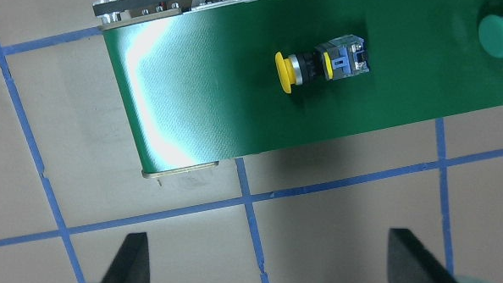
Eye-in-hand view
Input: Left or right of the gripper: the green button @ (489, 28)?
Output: right
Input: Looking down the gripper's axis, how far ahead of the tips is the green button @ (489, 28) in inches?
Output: 8.2
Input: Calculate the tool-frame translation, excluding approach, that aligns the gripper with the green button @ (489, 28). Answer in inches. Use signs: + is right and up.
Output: 8.5, 3.9
